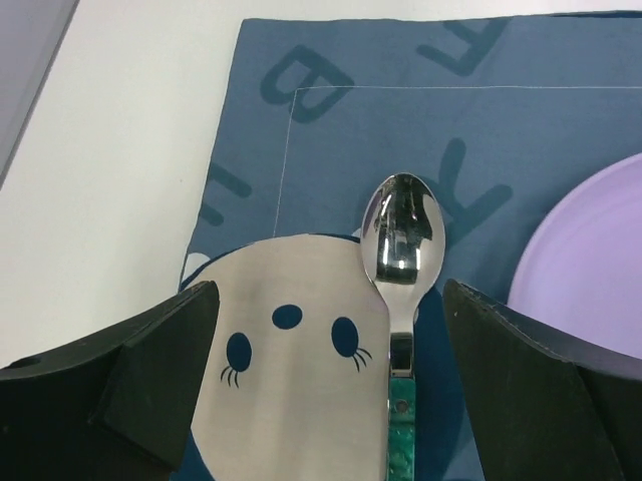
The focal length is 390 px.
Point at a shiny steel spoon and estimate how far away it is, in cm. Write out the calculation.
Location: (402, 229)
Edge pixels: (402, 173), (402, 376)
Apparent size = 376 - 173 = 203 px
Actual size ≈ 9.7 cm
Depth = focal length × actual size / apparent size = 390 × 9.7 / 203 = 18.6 cm
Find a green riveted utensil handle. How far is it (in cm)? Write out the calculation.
Location: (402, 386)
Edge pixels: (389, 429), (414, 429)
Apparent size = 414 - 389 = 25 px
Actual size ≈ 1.1 cm
Depth = focal length × actual size / apparent size = 390 × 1.1 / 25 = 17.2 cm
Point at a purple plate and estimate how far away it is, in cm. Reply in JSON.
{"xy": [578, 276], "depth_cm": 18.1}
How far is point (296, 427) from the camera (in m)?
0.185
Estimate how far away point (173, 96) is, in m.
0.265
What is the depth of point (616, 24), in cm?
22.5
